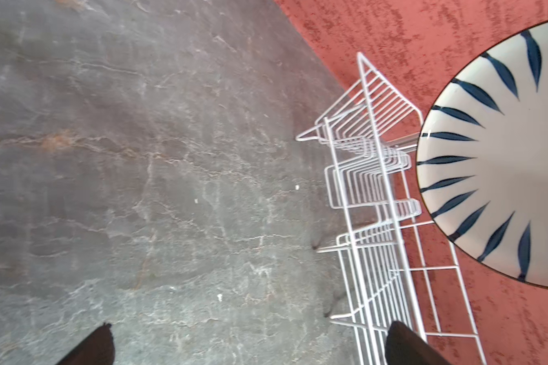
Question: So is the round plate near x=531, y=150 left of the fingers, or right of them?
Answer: right

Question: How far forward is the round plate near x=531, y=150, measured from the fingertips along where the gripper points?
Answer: 6.5 inches

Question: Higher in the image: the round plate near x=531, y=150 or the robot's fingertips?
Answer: the round plate near x=531, y=150

